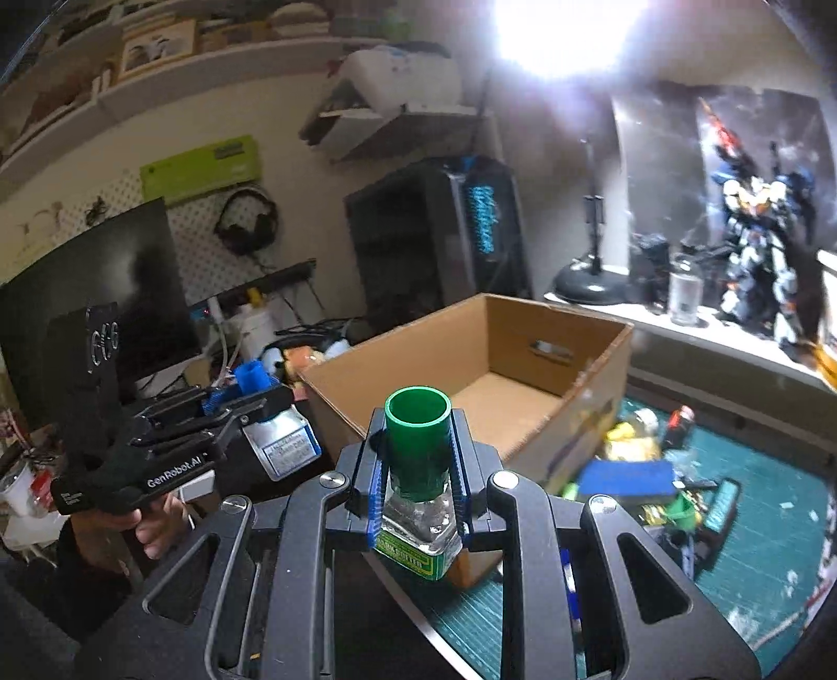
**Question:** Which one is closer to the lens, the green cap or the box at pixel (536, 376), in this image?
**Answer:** green cap

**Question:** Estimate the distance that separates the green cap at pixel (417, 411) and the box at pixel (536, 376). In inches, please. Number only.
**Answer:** 18.1

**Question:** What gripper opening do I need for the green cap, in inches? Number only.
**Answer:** 0.8

